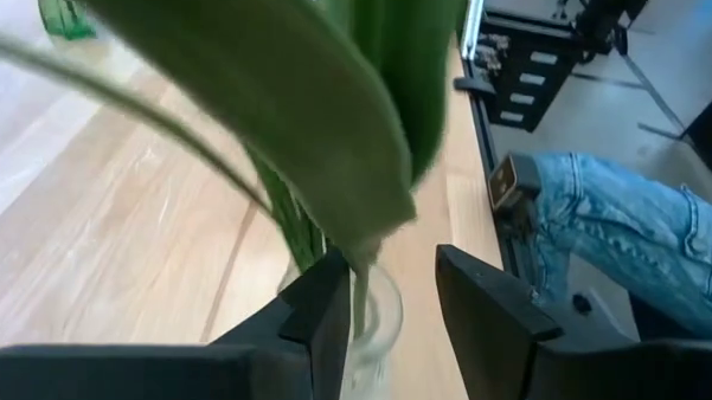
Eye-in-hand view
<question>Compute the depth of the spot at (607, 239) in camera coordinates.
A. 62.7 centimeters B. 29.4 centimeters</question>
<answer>A</answer>
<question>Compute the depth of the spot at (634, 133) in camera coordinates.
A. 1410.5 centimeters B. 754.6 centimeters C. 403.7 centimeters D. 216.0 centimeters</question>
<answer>D</answer>
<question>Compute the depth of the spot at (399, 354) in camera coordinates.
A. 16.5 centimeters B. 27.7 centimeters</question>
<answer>B</answer>
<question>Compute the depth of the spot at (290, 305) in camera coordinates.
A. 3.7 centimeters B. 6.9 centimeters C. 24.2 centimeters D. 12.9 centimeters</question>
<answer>B</answer>
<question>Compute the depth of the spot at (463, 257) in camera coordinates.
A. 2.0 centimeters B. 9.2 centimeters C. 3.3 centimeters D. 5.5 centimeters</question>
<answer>B</answer>
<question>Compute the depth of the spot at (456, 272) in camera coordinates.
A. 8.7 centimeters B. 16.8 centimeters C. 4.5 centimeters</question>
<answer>A</answer>
